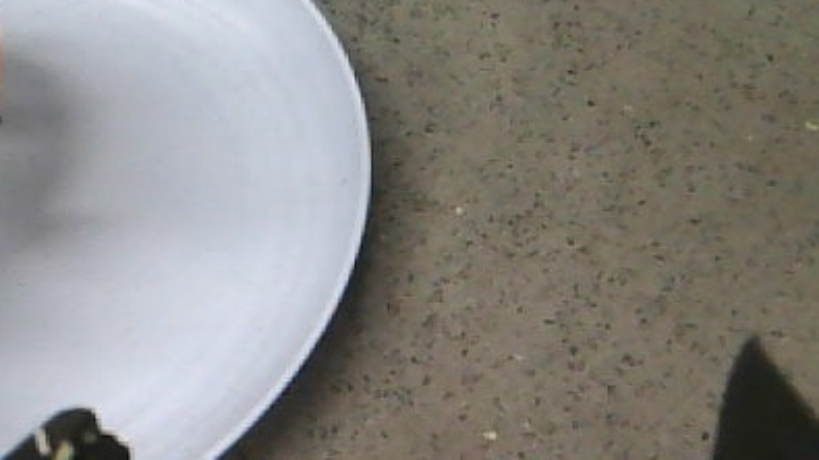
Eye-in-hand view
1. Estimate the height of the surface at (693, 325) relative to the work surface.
0.0 cm.
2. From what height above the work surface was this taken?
26.5 cm.
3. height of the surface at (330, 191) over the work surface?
2.1 cm.
